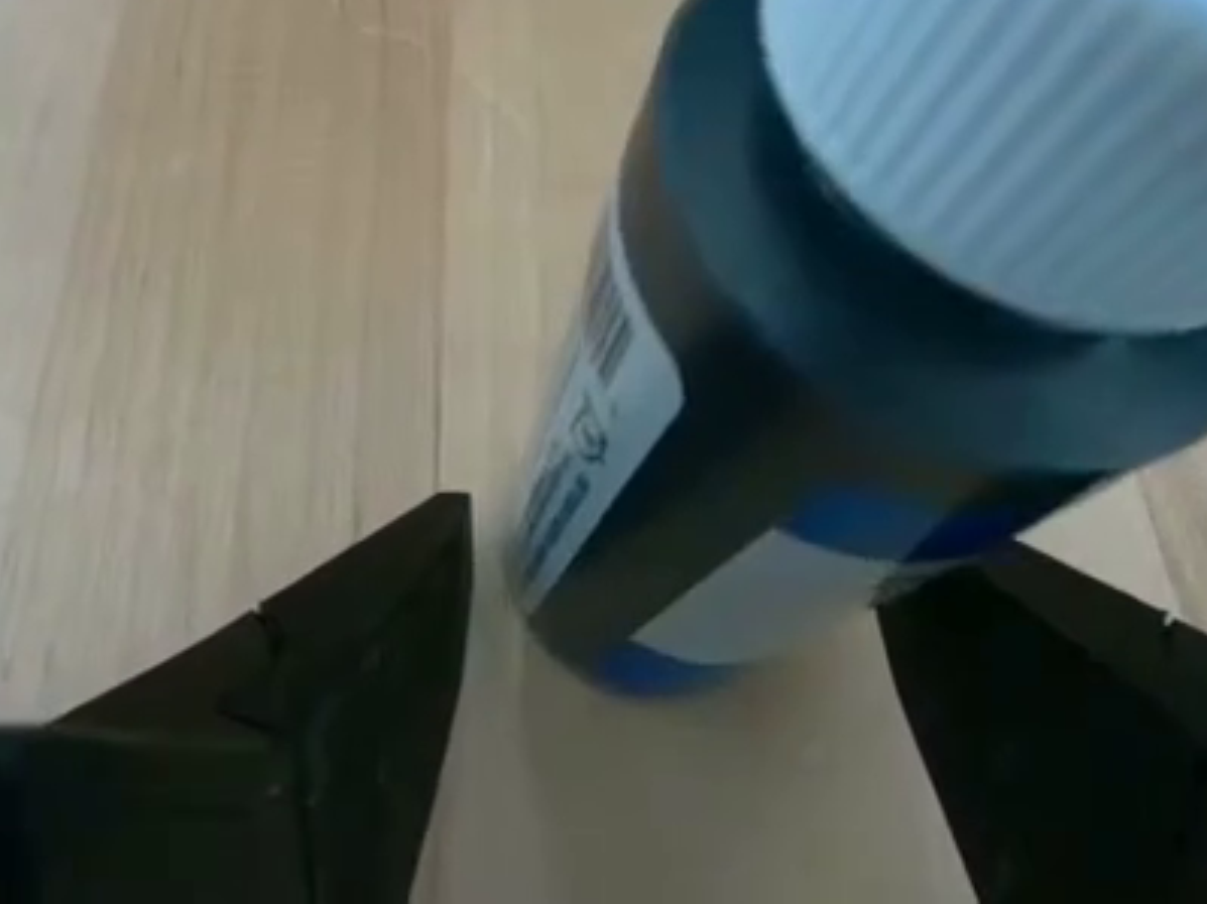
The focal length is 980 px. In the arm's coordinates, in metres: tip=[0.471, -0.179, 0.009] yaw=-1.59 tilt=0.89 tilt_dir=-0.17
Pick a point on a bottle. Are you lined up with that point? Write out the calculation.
Bottle: at (1105, 55)
Spot straight below the gripper: (628, 575)
Gap right in the picture ≈ -0.007 m (as if seen from straight overhead; perspective puts the point's pixel right of the landing spot)
Gap up in the picture ≈ -0.012 m (as if seen from straight overhead; perspective puts the point's pixel above the landing spot)
Picture right, in the arm's axes = (cos(yaw), sin(yaw)) = (cos(-1.59), sin(-1.59)) = (-0.019, -1.000)
Picture up, in the arm's axes = (-sin(yaw), cos(yaw)) = (1.000, -0.019)
Move = gap right × picture right + gap up × picture up = -0.007 × (-0.019, -1.000) + (-0.012) × (1.000, -0.019) = (-0.012, 0.007) m
New position = tip + move = (0.471, -0.179) + (-0.012, 0.007) = (0.459, -0.172) m
Distance to move = √((-0.012)² + 0.007²) = 0.014 m
Lined up (within 0.02 m)? 0.014 < 0.02, so yes
